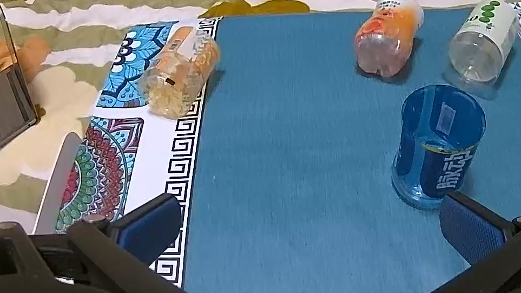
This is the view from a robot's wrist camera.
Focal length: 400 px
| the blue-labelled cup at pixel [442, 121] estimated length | 10.1 cm |
